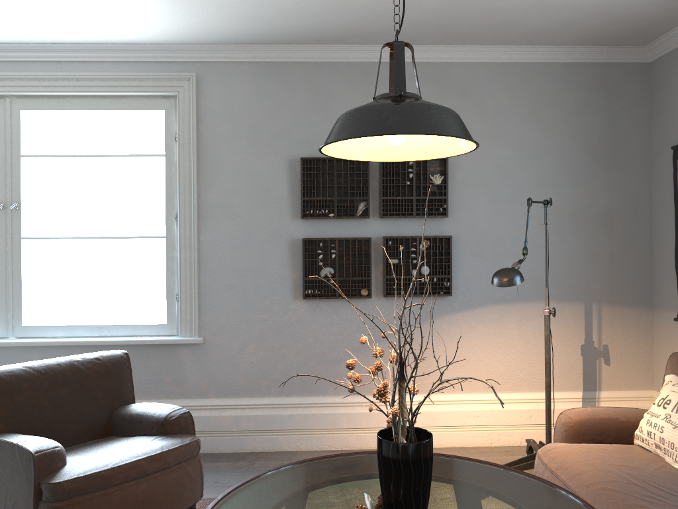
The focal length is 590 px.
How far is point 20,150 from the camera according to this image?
399 centimetres

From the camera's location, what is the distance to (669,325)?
393cm

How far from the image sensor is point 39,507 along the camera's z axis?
2366 mm

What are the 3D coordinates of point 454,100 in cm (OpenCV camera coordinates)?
(80, -104, 407)

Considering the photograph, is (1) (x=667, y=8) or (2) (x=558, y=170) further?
(2) (x=558, y=170)

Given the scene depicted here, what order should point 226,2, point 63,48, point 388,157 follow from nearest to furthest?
1. point 388,157
2. point 226,2
3. point 63,48

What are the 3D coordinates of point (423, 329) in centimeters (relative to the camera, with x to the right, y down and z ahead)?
(58, 54, 406)

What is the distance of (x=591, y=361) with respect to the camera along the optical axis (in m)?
4.10

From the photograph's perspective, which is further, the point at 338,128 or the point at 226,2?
the point at 226,2

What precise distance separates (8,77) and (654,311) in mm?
4690

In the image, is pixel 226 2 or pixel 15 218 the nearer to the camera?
pixel 226 2

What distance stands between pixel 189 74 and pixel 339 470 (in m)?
2.82

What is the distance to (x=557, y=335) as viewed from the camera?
409 cm

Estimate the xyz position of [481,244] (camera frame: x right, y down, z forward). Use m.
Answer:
(0.98, -0.04, 4.07)

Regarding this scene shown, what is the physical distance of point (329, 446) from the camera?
3.98m

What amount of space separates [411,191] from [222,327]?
5.24ft

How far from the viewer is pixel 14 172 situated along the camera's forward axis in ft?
13.1

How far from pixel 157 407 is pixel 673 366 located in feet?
8.55

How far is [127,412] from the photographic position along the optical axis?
10.2ft

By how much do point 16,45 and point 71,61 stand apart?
1.13ft

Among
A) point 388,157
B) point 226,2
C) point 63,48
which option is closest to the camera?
point 388,157

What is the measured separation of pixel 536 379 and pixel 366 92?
231 cm

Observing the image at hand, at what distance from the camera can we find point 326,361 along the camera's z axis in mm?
4026
